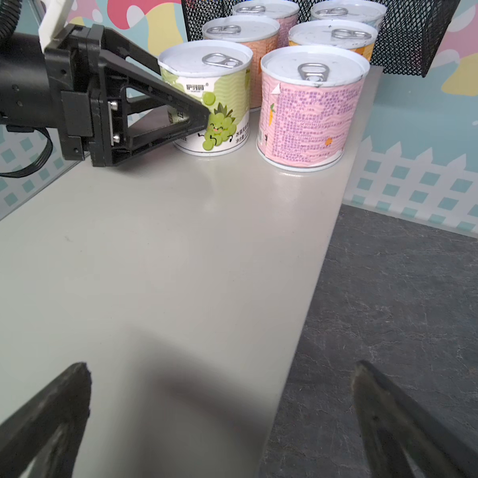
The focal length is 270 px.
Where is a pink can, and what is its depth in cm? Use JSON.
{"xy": [311, 108], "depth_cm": 17.9}
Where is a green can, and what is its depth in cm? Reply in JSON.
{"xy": [209, 96], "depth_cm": 20.2}
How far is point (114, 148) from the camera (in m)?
0.188
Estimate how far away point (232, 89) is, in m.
0.204
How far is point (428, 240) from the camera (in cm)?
60.4
